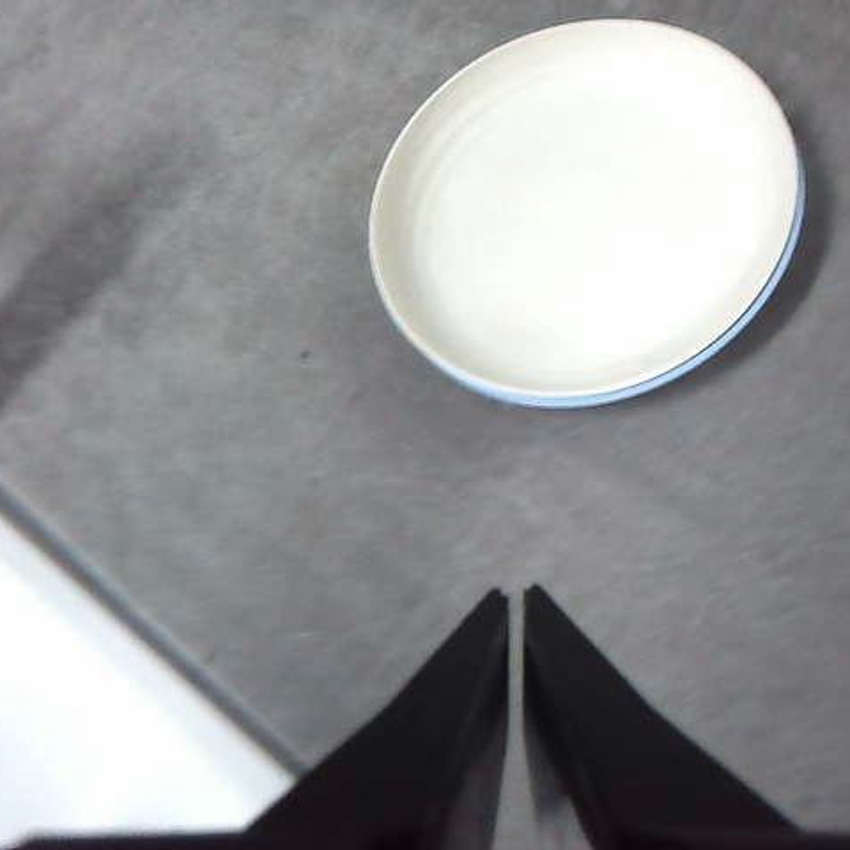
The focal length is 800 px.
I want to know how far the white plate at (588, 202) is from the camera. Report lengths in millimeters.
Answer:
About 406 millimeters.
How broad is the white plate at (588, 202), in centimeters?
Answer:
About 20.4 centimeters.
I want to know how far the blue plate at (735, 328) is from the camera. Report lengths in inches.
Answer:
About 13.4 inches.
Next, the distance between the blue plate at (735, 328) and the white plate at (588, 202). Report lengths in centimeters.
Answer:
About 11.2 centimeters.
